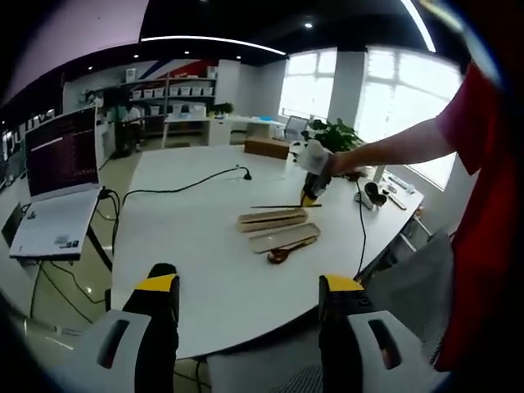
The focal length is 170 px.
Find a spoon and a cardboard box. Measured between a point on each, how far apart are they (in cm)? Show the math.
Spoon: at (277, 255), depth ≈ 41.3 cm
Cardboard box: at (260, 146), depth ≈ 115.5 cm
Gap in the image plane ≈ 49.7 cm
Depth gap = 115.5 - 41.3 = 74.2 cm
Distance = √(gap in the image plane² + depth gap²) = √(49.7² + 74.2²) = 89.3 cm
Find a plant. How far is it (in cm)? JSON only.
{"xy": [337, 137], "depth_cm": 104.3}
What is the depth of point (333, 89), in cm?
273.1
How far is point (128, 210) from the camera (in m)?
0.480
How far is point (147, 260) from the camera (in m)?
0.343
